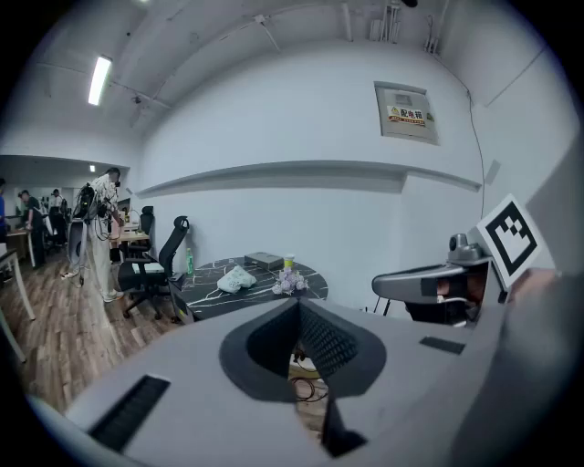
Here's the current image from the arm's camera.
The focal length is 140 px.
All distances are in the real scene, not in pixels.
Measured point to point, point (306, 162) and point (354, 277) are 917 mm apart.
Point (306, 162) is at a depth of 912 mm.
The camera's distance to point (302, 226) comes out to 1067 mm.
In the real scene, point (182, 246) and point (231, 152) are separated by 1437 mm, point to point.
